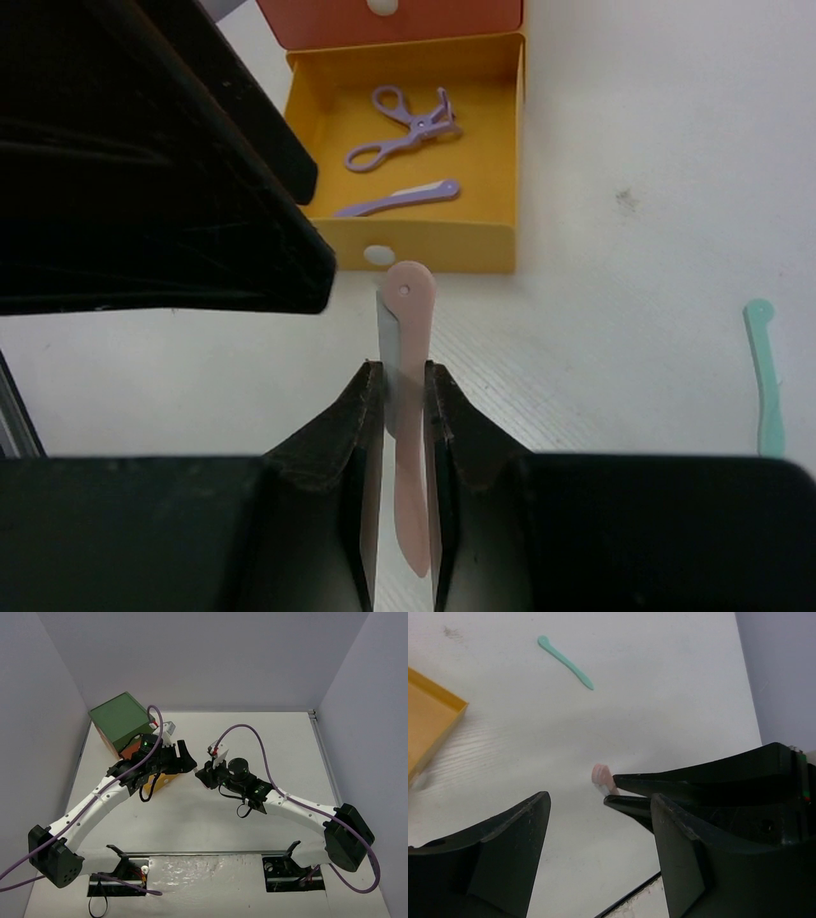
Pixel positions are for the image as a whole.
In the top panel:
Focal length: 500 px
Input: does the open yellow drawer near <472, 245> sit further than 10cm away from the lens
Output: Yes
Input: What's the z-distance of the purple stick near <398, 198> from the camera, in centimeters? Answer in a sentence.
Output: Seen from the camera, the purple stick near <398, 198> lies at a depth of 39.2cm.
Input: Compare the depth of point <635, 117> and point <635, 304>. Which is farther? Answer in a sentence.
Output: Comparing point <635, 304> and point <635, 117>, the more distant object is point <635, 117>.
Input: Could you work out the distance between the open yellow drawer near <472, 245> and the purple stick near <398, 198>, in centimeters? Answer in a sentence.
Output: Measured point to point, the open yellow drawer near <472, 245> and the purple stick near <398, 198> are 9.7cm apart.
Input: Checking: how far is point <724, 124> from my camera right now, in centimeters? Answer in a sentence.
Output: From the look of it, point <724, 124> is 36.8cm from the camera.
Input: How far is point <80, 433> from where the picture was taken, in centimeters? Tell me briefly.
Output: The distance from the camera to point <80, 433> is 36.9cm.
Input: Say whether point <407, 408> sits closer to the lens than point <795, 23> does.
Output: Yes
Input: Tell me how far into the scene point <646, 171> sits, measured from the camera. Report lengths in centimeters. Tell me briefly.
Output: Along the camera's viewing axis, point <646, 171> is 36.4cm out.
